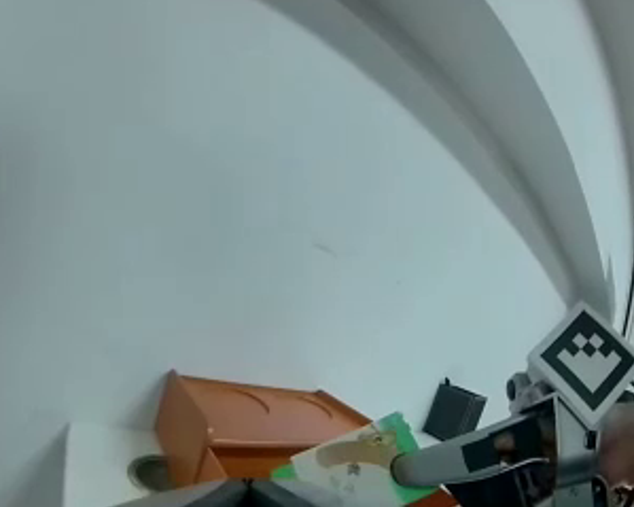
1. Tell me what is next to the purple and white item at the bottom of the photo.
The item at the bottom is green and white, not purple and white, and it is next to an orange-brown box-like object.
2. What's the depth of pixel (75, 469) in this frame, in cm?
23.9
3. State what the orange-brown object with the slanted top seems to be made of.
It seems to be made of plastic.
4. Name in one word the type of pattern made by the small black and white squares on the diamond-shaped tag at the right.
Checkered
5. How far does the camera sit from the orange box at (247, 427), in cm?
32.4
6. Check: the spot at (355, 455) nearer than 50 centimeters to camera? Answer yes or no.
Yes
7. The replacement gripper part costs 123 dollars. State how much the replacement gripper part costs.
The replacement gripper part costs 123 dollars.
